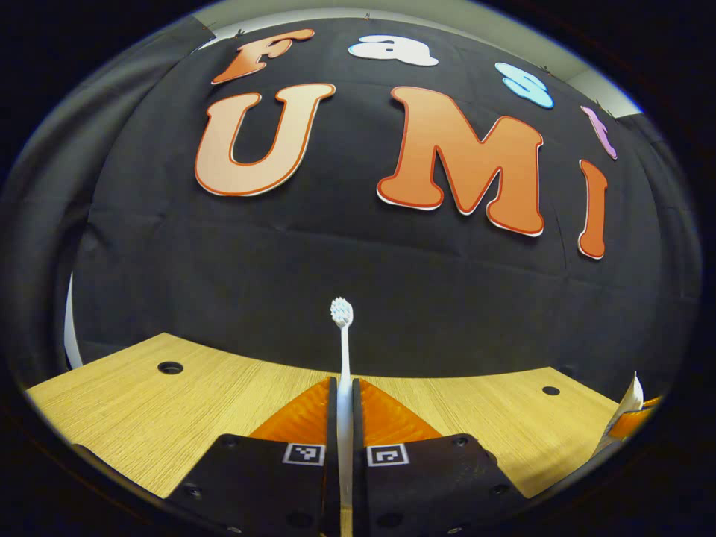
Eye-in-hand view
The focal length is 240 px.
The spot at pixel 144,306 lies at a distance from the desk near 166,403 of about 0.37 metres.
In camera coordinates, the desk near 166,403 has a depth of 0.24 metres.
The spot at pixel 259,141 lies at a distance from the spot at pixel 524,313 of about 0.75 metres.
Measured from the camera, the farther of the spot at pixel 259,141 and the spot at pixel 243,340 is the spot at pixel 243,340.
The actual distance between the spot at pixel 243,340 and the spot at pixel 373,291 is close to 0.33 metres.
